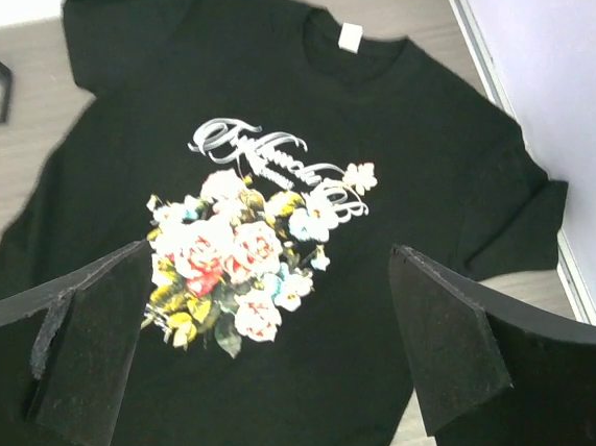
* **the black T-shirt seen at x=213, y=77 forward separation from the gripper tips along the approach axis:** 402 mm
